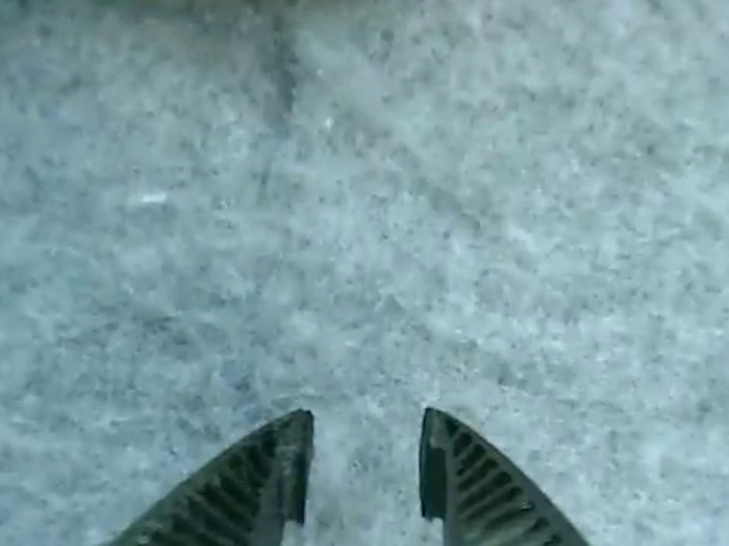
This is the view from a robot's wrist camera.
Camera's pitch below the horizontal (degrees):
80 degrees
